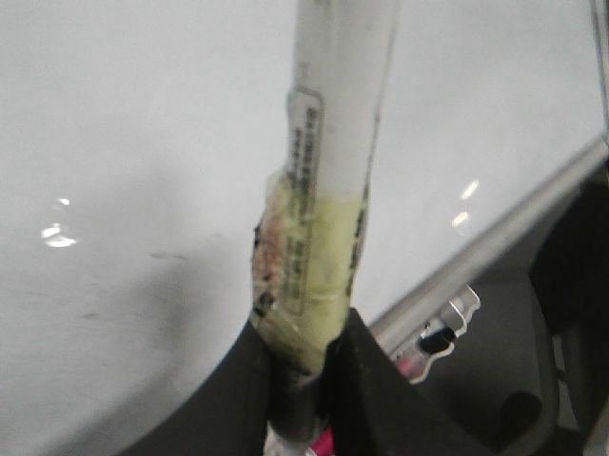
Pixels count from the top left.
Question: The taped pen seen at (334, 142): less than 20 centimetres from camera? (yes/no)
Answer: yes

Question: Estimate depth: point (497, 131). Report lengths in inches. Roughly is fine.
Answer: Maybe 12 inches.

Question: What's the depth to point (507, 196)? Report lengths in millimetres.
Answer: Around 302 millimetres.

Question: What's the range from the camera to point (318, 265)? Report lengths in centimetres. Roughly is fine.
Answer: About 8 centimetres from the camera.

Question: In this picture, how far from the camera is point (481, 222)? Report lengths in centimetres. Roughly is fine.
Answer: 28 centimetres from the camera.

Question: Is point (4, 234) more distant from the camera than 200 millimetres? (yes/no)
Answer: no

